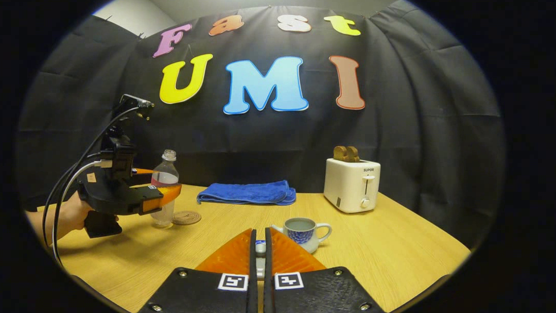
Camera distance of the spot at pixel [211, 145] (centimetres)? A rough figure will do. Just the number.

67

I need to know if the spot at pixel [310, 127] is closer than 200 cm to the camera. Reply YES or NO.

YES.

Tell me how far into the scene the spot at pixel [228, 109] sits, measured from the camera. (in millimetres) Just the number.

647

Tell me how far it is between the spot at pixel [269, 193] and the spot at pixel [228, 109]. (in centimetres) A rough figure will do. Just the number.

42

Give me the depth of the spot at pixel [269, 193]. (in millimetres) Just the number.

568

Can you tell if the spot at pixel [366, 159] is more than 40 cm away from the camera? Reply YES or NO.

YES.

